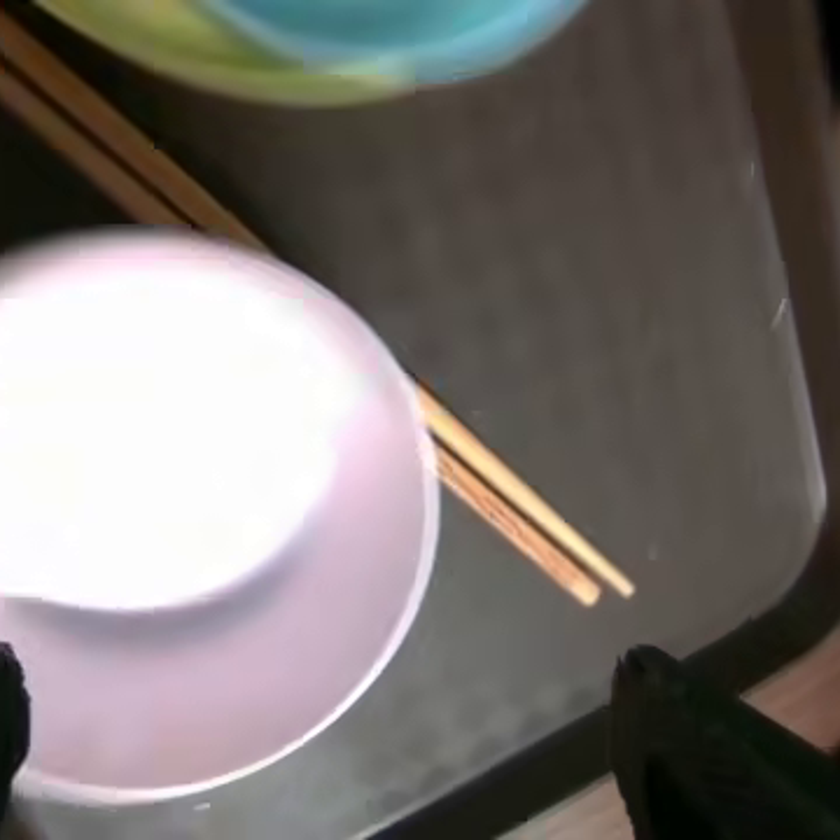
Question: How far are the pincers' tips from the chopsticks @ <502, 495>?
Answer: 143 mm

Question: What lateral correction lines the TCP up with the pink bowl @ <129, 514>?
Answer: left: 42 mm

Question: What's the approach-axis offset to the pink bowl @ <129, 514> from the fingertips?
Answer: 81 mm

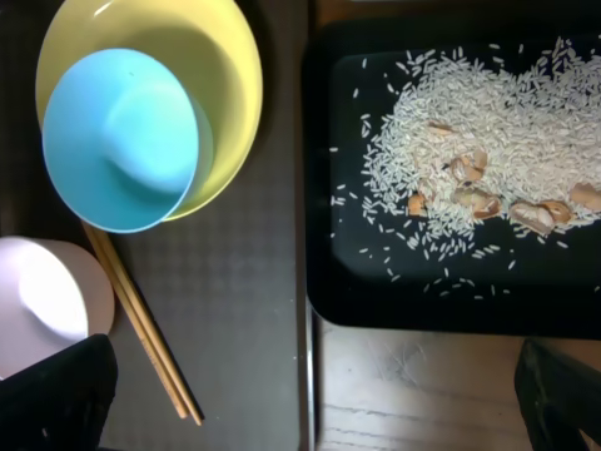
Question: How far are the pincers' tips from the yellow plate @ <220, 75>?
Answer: 250 mm

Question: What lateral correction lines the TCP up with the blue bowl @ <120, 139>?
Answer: left: 146 mm

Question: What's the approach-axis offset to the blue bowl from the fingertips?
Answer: 233 mm

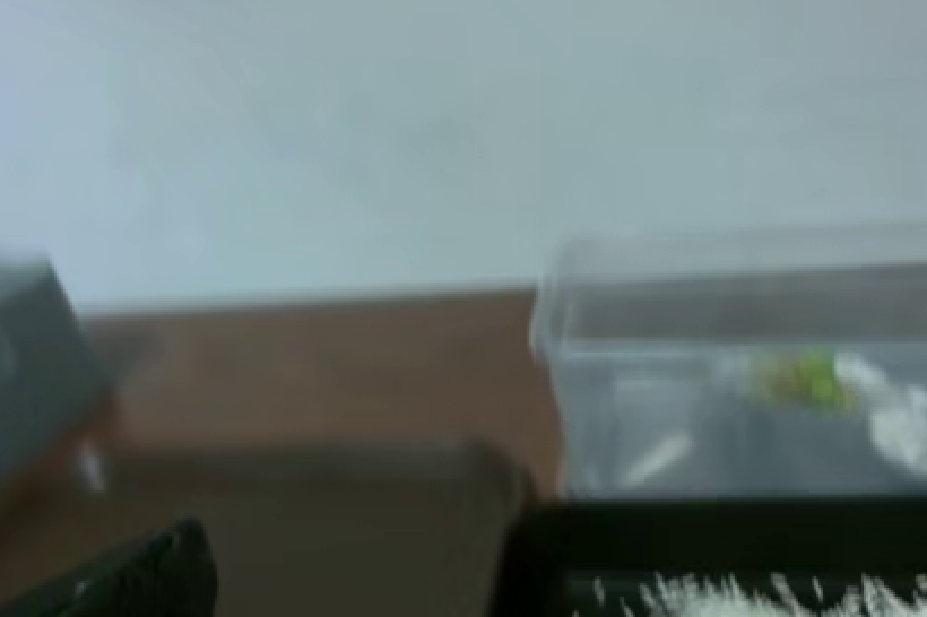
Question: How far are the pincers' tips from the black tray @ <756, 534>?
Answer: 244 mm

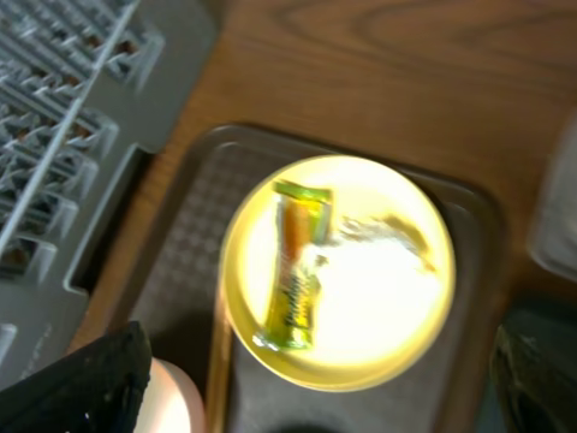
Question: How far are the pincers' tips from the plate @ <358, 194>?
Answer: 242 mm

